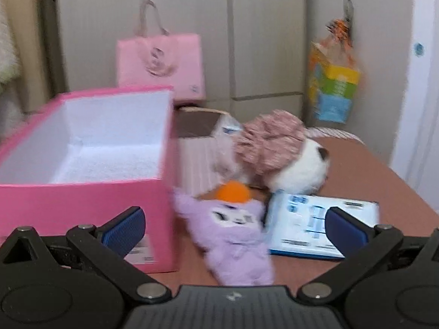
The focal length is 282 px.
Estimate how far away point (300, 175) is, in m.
0.324
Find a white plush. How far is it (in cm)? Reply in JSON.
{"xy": [301, 167], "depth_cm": 32.5}
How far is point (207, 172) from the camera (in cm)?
42.3
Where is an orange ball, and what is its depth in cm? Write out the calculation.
Pixel: (233, 192)
Edge pixels: (216, 191), (251, 191)
Span in pixels = 251 - 216 = 35 px
Actual span ≈ 4.1 cm
Depth = focal length · actual span / span in pixels = 282 · 4.1 / 35 = 33.0 cm
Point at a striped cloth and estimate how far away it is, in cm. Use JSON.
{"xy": [197, 163], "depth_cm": 44.5}
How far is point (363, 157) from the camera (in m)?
0.462
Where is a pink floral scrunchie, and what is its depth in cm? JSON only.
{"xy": [271, 141], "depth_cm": 33.8}
